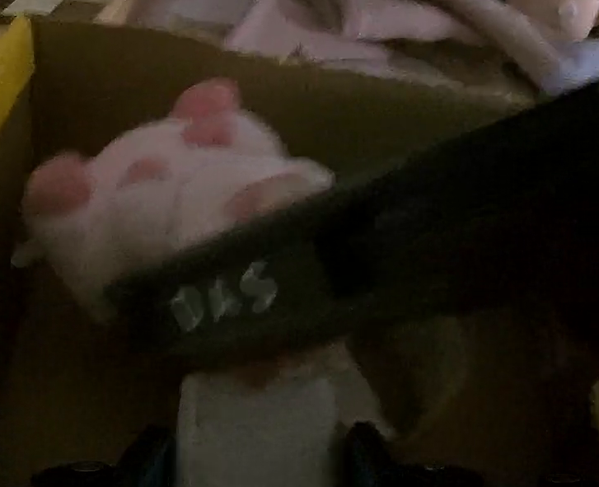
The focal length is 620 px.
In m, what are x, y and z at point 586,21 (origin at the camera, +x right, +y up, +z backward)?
(0.271, 0.213, -0.509)

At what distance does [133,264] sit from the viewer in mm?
162

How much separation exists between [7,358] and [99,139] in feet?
0.296

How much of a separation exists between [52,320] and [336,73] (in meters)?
0.148

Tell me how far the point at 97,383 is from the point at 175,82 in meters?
0.117

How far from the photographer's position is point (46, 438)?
0.202 metres

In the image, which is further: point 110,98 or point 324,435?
point 110,98

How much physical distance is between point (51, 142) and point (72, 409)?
0.335ft

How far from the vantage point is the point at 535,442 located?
0.798 ft

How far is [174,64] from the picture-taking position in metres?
0.206

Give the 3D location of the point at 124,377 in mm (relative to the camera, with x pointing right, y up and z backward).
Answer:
(-68, -52, -227)

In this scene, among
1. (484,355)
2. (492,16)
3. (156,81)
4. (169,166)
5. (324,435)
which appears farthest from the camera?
(492,16)

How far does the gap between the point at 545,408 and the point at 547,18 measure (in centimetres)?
40.4

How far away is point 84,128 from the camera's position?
0.716ft

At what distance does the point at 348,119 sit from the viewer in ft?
0.732

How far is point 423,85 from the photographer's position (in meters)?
0.215

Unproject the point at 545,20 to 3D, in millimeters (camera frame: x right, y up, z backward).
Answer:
(229, 210, -514)

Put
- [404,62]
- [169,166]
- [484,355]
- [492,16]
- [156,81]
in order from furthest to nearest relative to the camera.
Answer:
[404,62] > [492,16] > [484,355] > [156,81] > [169,166]

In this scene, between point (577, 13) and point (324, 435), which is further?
point (577, 13)

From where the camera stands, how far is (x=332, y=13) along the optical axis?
1.422ft

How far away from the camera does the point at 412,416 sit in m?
0.209

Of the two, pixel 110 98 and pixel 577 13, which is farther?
pixel 577 13

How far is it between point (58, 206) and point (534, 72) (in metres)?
0.399
